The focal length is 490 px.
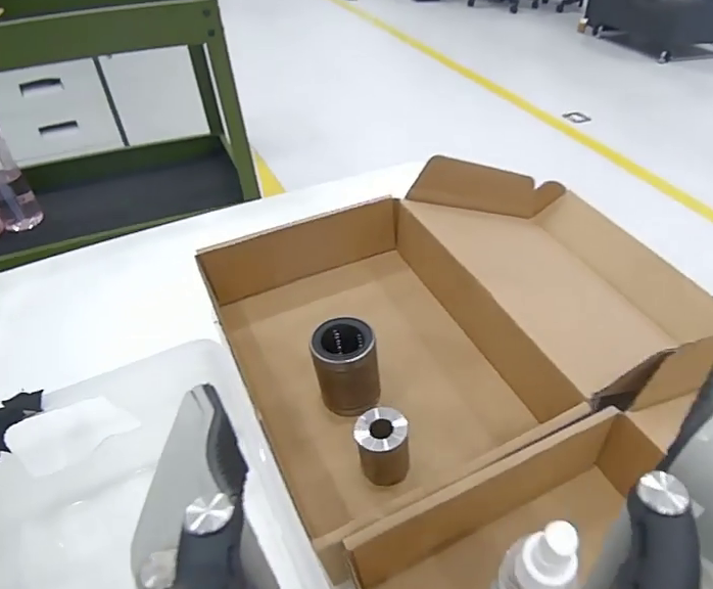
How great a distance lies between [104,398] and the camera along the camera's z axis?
13.98 inches

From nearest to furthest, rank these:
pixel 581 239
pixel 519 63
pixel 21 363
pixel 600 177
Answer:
pixel 21 363, pixel 581 239, pixel 600 177, pixel 519 63

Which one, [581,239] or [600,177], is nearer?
[581,239]

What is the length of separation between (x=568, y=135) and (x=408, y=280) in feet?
6.215

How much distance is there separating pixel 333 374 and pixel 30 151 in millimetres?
1832

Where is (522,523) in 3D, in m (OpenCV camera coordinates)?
(0.115, 0.163, 0.320)

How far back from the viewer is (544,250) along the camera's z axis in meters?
0.540

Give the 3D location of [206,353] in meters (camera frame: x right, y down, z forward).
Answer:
(-0.103, 0.041, 0.362)

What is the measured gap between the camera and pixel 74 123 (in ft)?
5.966

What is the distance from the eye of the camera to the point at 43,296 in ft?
1.911

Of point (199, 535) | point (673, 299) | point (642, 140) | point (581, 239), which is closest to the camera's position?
point (199, 535)

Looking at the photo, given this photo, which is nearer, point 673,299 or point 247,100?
point 673,299

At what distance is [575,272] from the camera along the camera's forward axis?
517mm

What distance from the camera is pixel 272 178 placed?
6.294 ft

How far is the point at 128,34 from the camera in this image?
0.759 metres

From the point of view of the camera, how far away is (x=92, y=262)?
61.7cm

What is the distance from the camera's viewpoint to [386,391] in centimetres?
42.7

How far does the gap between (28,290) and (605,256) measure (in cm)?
63.7

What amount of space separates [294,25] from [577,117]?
77.01 inches

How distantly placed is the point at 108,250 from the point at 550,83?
2.527 m

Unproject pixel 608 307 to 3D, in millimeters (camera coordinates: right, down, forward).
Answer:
(253, 9, 467)

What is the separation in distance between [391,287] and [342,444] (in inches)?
7.52

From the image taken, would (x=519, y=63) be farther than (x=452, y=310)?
Yes
